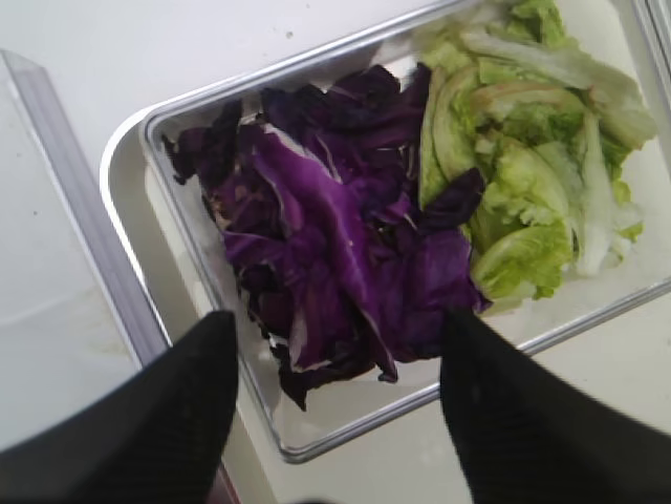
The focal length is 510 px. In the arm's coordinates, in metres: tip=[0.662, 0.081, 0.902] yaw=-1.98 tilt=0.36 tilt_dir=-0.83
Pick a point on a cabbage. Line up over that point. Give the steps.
Cabbage: at (337, 252)
Where the gripper would land: (307, 291)
Error right in the image ≈ 0.011 m
Error up in the image ≈ 0.016 m
Image right, in the arm's axes = (cos(yaw), sin(yaw)) = (cos(-1.98), sin(-1.98)) = (-0.398, -0.917)
Image up, in the arm's axes = (-sin(yaw), cos(yaw)) = (0.917, -0.398)
Move = error right * image right + error up * image up = 0.011 * (-0.398, -0.917) + 0.016 * (0.917, -0.398) = (0.010, -0.016) m
Target = tip + move = (0.662, 0.081) + (0.010, -0.016) = (0.672, 0.065) m
Distance to move = sqrt(0.010^2 + (-0.016)^2) = 0.019 m
Lined up before moving (within 0.02 m)? 0.019 < 0.02, so yes
